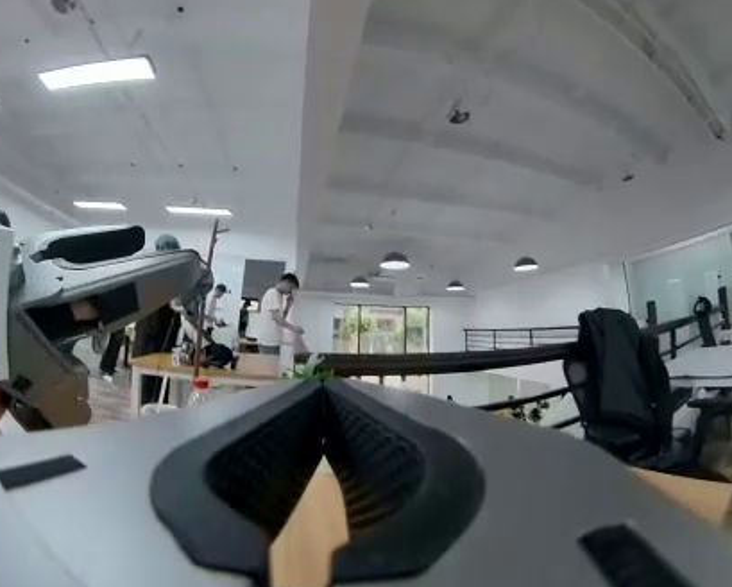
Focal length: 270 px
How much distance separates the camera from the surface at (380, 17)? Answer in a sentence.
The depth of the surface at (380, 17) is 155 cm.
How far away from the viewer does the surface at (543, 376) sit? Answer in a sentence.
The camera is separated from the surface at (543, 376) by 523 cm.
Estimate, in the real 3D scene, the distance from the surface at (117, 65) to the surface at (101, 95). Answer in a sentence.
Between the surface at (117, 65) and the surface at (101, 95), the distance is 194 cm.
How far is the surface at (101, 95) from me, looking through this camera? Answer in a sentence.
The photo places the surface at (101, 95) at a depth of 184 cm.
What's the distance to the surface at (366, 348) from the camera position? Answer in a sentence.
The distance from the camera to the surface at (366, 348) is 669 cm.
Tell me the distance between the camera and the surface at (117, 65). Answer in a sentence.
In this image, the depth of the surface at (117, 65) is roughly 100 cm.
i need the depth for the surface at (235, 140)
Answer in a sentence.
From the lens, the surface at (235, 140) is about 322 cm away.
